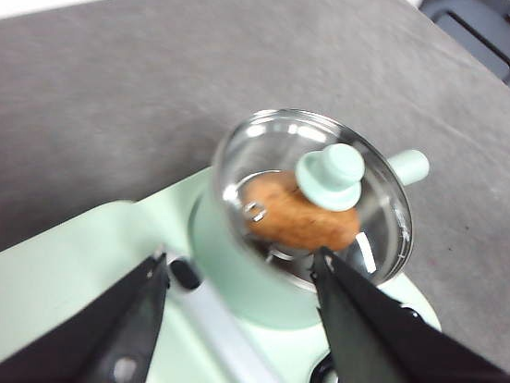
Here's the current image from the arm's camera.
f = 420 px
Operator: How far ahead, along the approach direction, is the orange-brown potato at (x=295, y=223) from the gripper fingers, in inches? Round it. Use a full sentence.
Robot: Along where the gripper points, the separation between its tips and the orange-brown potato at (x=295, y=223) is 6 in.
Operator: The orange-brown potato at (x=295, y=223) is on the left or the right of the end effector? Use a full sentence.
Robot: The lateral correction needed for the orange-brown potato at (x=295, y=223) is to the right.
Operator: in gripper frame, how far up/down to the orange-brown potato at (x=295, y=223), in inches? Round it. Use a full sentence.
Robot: The up/down move of the end effector in its own frame that lines it up with the orange-brown potato at (x=295, y=223) is 3 in down.
